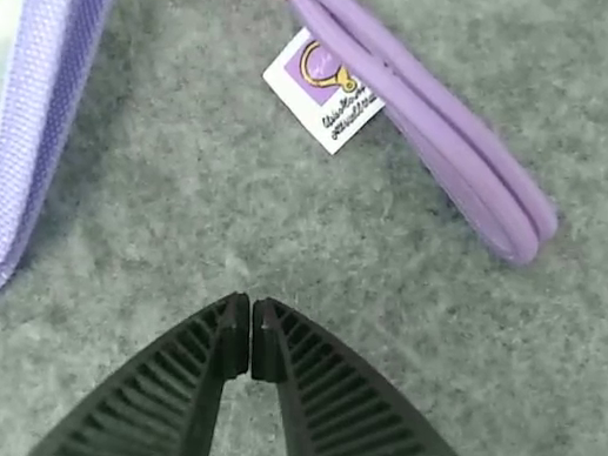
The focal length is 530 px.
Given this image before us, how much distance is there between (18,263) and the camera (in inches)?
5.20

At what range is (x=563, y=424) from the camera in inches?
5.14

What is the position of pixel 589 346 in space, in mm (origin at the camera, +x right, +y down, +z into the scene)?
(70, 29, 133)

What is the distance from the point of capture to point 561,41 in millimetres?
141

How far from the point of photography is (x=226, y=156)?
137mm

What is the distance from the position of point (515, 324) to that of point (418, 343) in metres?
0.025

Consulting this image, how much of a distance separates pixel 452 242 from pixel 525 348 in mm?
31

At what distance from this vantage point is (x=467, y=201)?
128 millimetres

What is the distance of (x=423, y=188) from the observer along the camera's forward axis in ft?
0.448

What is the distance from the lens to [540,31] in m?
0.141

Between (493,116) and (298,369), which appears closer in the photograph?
(298,369)

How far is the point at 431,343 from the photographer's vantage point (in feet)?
0.434

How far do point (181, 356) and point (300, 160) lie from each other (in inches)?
2.28

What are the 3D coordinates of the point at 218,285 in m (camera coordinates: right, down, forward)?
(-0.022, 0.014, 0.133)

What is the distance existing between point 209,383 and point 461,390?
6.4 cm

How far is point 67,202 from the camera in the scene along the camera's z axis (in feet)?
0.442

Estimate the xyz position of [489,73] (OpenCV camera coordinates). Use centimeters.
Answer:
(4.9, -4.0, 14.0)

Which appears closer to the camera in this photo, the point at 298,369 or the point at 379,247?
the point at 298,369

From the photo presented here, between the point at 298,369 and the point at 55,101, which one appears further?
the point at 55,101

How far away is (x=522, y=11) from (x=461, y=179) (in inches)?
2.15

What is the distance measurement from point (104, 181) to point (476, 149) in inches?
3.61
